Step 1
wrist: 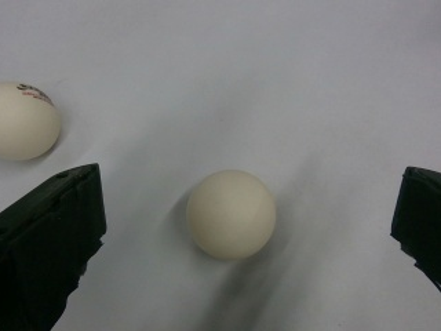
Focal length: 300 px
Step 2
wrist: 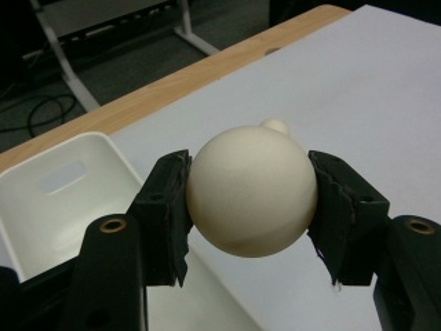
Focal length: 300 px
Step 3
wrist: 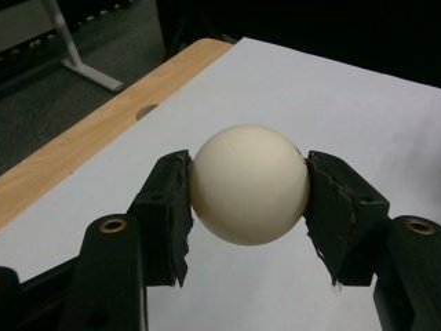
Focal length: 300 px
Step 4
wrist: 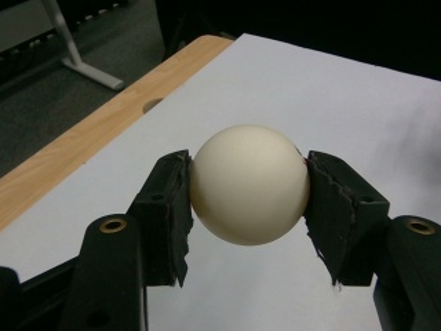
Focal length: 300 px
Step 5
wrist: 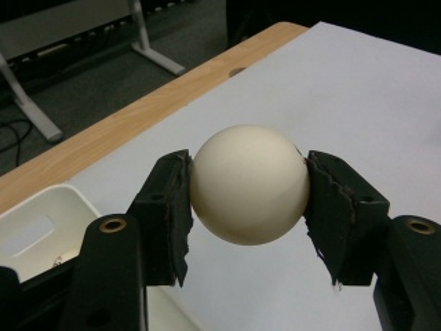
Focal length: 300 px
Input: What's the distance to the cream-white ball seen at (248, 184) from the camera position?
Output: around 9.0 cm
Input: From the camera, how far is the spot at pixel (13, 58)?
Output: around 143.4 cm
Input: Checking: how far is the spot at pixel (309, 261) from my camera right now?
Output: around 28.8 cm
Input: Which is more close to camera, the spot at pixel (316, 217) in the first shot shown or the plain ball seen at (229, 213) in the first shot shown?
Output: the plain ball seen at (229, 213) in the first shot shown
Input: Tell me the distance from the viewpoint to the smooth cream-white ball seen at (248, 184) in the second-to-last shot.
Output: around 9.1 cm
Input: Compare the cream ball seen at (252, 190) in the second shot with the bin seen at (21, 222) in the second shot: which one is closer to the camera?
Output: the cream ball
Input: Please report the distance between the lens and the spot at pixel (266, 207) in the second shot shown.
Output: around 8.0 cm
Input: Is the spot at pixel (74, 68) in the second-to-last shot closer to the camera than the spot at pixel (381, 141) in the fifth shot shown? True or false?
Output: false
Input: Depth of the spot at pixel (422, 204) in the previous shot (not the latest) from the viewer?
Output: around 32.0 cm
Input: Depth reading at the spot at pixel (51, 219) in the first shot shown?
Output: around 6.7 cm
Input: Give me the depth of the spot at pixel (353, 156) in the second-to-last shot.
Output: around 36.8 cm
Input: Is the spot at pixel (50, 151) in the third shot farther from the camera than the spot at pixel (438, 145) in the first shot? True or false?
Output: true
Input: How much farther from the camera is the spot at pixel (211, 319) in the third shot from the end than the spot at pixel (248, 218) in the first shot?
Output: 12.5 cm
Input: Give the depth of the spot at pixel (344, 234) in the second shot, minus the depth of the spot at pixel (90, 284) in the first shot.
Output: -6.7 cm
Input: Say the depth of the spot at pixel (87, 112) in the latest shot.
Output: around 148.5 cm
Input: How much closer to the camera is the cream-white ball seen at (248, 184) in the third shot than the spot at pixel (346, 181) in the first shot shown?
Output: 7.2 cm
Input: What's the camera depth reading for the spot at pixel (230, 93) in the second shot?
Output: around 44.4 cm
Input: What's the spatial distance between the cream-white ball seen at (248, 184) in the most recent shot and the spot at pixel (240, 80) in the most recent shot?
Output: around 44.2 cm
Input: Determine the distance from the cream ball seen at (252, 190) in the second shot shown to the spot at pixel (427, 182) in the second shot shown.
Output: around 32.4 cm
